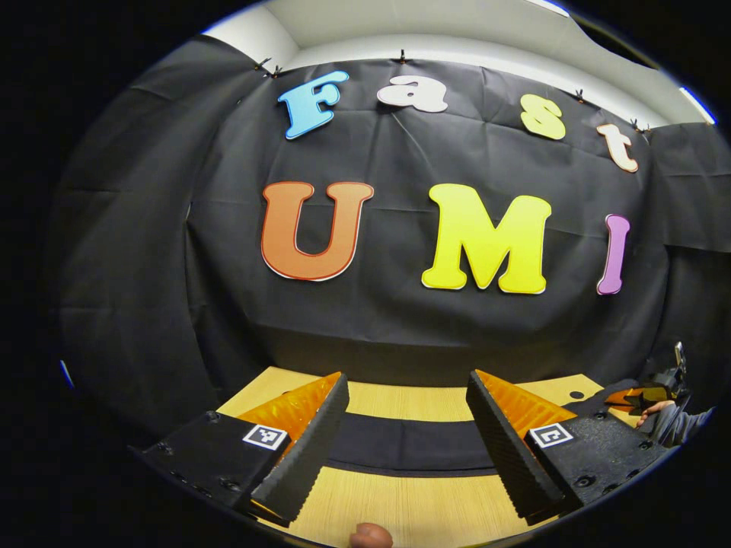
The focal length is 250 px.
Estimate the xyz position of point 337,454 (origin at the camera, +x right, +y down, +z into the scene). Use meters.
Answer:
(-0.077, 0.390, 0.348)

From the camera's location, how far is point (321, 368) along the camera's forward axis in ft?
2.19

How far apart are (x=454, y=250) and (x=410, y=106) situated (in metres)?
0.52

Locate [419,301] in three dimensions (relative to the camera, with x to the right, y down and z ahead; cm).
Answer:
(13.0, 7.5, 57.9)

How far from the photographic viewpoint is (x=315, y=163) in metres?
0.61

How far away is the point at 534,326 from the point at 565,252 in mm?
261

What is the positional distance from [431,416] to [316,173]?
78.0 cm

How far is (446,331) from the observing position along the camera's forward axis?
57.8 centimetres

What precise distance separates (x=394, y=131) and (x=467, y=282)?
51.7 cm

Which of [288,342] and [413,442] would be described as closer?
[413,442]

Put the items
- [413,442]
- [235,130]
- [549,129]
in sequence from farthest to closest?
[235,130], [549,129], [413,442]

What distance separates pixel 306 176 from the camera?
2.030ft

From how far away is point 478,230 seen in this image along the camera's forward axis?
1.793 ft

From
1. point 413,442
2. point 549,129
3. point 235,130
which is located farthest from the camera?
point 235,130

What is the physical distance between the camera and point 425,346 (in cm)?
58.7

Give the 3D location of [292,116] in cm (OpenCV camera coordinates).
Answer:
(-27.4, -58.6, 62.9)

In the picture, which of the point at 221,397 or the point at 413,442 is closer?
the point at 413,442

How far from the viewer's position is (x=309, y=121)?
2.040 feet

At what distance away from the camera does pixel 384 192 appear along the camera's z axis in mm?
582

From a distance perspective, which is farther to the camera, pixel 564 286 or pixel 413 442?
pixel 564 286

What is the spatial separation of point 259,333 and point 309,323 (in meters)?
0.18

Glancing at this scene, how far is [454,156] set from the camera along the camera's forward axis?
546 mm

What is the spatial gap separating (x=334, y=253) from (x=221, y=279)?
14.63 inches
